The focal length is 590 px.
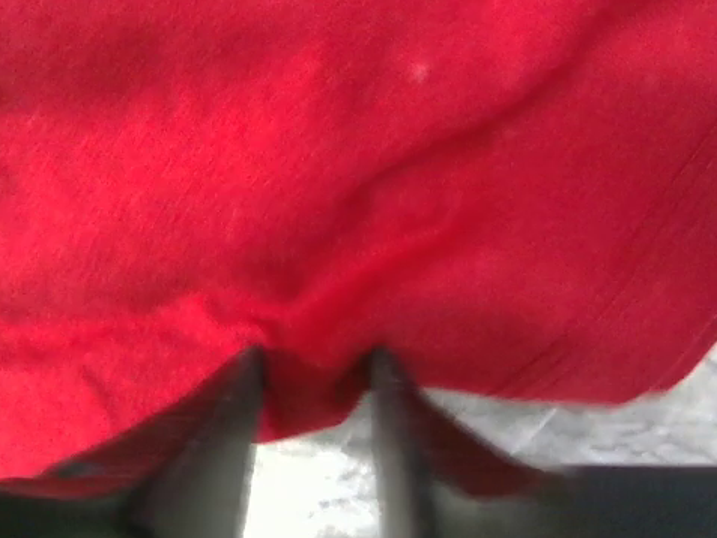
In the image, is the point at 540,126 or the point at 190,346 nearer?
the point at 540,126

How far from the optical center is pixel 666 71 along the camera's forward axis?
116 millimetres

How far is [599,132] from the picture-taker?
12.1 cm

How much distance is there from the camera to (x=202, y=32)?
4.66 inches

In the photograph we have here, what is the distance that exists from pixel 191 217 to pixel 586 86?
0.282 feet

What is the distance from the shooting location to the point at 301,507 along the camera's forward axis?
0.547ft

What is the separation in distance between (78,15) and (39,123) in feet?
0.082

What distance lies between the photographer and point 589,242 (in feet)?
0.420

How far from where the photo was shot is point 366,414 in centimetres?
15.5

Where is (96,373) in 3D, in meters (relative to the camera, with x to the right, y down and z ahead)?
(-0.068, 0.027, 0.150)

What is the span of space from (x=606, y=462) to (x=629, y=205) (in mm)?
66

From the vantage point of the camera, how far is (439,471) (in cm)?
7.4

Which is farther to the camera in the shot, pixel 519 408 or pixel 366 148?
pixel 519 408

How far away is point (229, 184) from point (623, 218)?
0.274ft

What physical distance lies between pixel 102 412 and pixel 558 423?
0.389ft

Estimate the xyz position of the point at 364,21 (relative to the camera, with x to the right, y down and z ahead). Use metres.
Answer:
(0.001, -0.048, 0.116)

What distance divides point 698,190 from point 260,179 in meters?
0.090

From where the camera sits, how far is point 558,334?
0.134 metres

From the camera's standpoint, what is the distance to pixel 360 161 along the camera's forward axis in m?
0.124

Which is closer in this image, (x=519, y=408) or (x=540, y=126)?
(x=540, y=126)

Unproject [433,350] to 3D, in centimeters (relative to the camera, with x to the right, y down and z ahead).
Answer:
(1.7, 1.9, 13.8)
